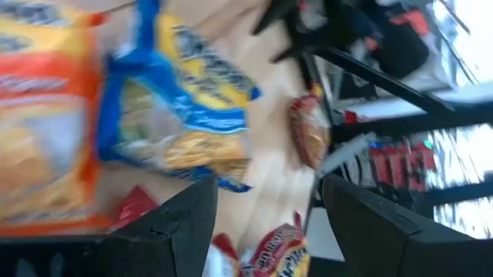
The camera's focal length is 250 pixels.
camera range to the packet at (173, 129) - 14.7 cm
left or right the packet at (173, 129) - left
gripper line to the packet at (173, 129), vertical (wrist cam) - 1.1 cm up
